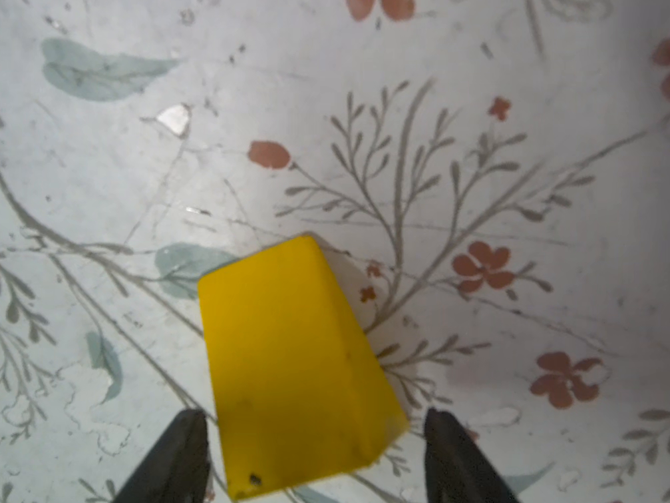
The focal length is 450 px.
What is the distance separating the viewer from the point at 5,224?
9.6cm

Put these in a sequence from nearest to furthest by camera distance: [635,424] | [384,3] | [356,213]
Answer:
[384,3] < [356,213] < [635,424]

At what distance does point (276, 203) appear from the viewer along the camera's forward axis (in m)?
0.091

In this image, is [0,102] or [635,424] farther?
[635,424]

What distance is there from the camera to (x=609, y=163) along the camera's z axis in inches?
3.35

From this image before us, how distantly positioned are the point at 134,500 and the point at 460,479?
5.2 centimetres

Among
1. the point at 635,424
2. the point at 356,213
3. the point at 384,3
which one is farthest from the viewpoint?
the point at 635,424

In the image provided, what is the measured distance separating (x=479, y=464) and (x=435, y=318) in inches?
1.15

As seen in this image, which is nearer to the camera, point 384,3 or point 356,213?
point 384,3

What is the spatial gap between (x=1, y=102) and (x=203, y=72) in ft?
0.137

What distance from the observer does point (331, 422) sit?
0.087 metres

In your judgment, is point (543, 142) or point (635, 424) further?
point (635, 424)

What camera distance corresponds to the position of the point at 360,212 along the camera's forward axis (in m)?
0.092

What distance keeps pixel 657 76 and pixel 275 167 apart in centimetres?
7.0

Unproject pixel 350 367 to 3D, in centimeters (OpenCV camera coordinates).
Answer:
(0.3, 2.0, 9.0)

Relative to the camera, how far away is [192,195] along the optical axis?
9.1 centimetres

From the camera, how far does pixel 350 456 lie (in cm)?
8.6

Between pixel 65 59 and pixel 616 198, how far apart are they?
108mm

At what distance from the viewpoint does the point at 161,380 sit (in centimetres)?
11.7

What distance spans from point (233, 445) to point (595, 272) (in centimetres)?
8.0

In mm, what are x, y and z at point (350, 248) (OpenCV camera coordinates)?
(3, -1, 96)

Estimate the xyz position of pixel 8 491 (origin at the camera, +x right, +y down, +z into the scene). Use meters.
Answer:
(-0.100, 0.067, 0.143)

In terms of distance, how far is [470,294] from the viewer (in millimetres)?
101
